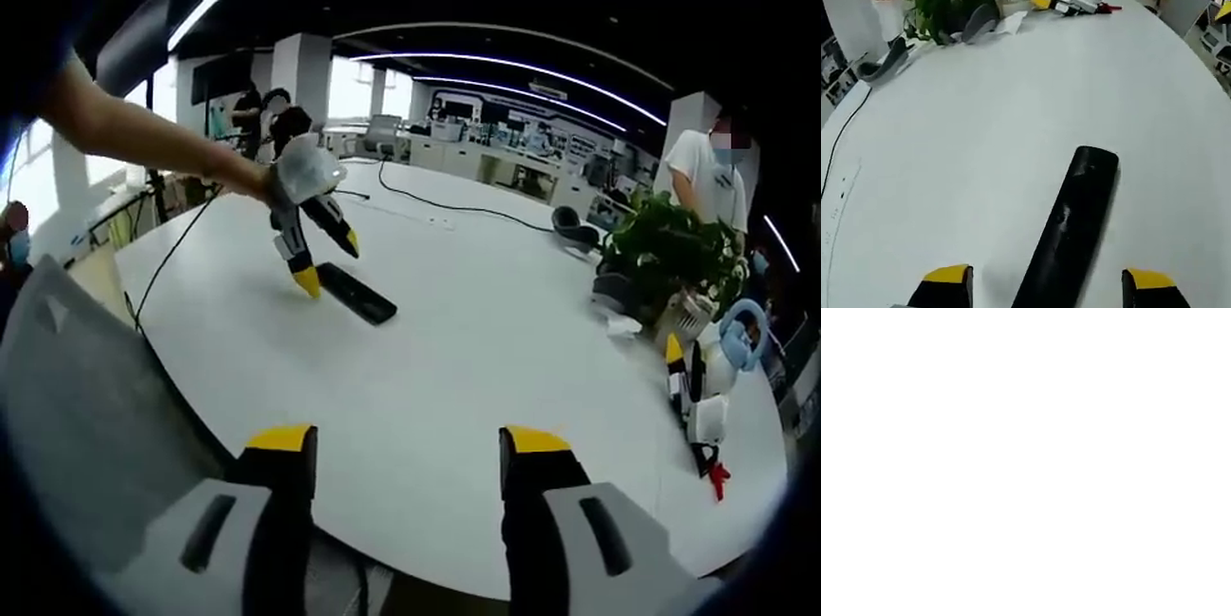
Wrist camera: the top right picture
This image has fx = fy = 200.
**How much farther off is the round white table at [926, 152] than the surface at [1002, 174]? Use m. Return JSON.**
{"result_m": 0.038}

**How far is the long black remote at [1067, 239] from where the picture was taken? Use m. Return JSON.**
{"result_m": 0.118}

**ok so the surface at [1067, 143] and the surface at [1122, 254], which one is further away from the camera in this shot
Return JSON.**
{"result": "surface at [1067, 143]"}

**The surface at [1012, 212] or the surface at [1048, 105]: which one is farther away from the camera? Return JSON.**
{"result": "surface at [1048, 105]"}

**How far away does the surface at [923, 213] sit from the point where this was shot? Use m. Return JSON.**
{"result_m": 0.167}

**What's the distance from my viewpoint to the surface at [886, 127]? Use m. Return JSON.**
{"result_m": 0.273}

